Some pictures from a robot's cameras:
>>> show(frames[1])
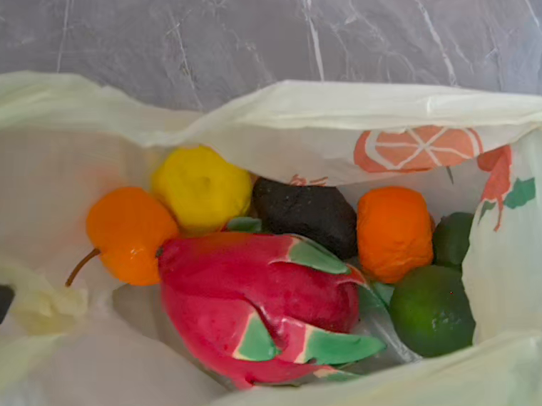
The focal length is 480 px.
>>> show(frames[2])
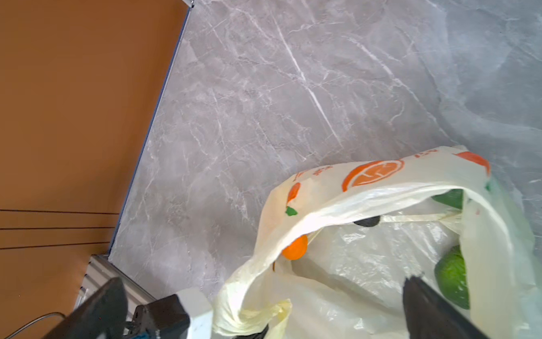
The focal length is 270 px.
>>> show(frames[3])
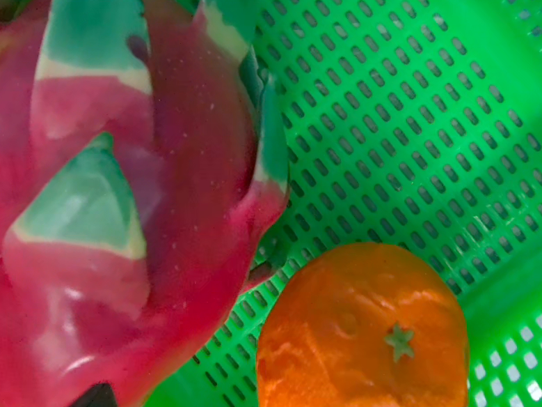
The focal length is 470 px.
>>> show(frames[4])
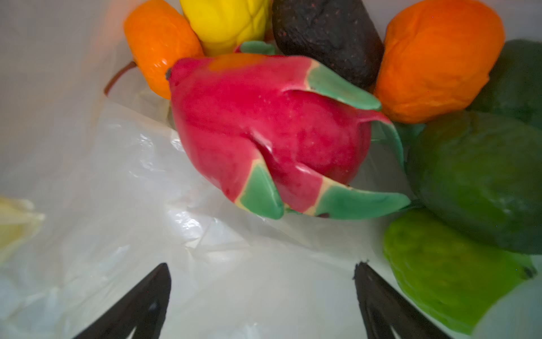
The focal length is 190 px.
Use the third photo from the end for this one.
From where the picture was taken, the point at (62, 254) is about 65.9 centimetres away.
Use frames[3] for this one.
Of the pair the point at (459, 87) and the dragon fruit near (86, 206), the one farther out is the point at (459, 87).
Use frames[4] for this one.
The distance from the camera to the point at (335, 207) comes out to 9.1 centimetres.
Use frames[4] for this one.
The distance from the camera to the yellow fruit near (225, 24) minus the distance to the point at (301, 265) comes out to -6.3 centimetres.
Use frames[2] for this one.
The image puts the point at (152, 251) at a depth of 63.3 centimetres.
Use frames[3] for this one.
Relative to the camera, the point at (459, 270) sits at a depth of 18.5 centimetres.
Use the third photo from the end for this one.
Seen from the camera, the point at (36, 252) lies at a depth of 61.4 centimetres.
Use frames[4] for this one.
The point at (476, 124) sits 10.3 centimetres from the camera.
